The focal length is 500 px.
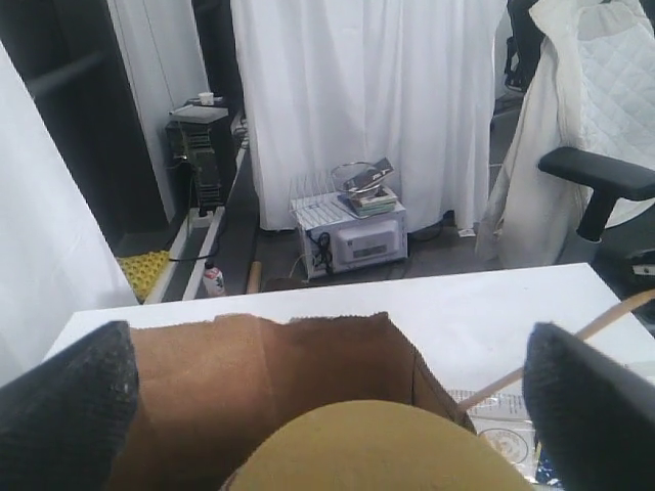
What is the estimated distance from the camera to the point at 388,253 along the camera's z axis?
190.7 centimetres

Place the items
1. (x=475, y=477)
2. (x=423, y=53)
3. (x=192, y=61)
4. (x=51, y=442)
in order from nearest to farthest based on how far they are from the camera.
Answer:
(x=51, y=442) < (x=475, y=477) < (x=423, y=53) < (x=192, y=61)

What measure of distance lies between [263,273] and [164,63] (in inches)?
40.50

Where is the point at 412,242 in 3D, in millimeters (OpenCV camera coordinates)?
(353, 83, 2059)

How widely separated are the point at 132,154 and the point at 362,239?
0.95 metres

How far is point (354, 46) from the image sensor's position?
1809 millimetres

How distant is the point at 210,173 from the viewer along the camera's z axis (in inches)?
87.75

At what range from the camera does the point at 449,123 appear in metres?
1.89

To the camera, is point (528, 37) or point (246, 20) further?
point (246, 20)

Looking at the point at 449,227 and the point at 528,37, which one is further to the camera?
the point at 449,227

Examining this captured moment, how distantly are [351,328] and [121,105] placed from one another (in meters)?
1.85

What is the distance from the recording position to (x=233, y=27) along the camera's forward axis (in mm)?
1831

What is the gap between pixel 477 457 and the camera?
0.469 ft

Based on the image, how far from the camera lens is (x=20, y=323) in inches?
26.41

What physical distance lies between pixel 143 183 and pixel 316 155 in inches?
27.48

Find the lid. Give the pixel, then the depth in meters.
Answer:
(379, 450), 0.142 meters

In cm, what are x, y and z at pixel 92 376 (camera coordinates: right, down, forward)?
(-4.5, 3.0, 9.8)

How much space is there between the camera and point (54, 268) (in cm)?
75.4
